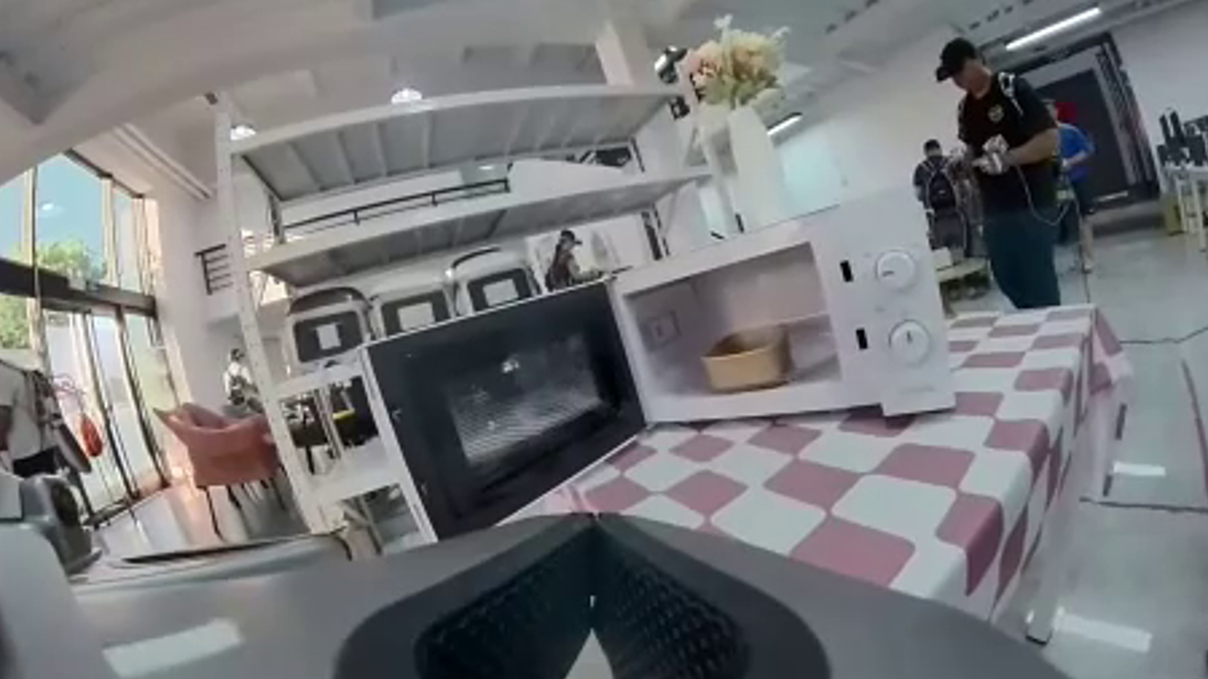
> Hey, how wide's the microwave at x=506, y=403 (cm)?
around 23.0 cm
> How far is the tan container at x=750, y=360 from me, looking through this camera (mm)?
around 512 mm
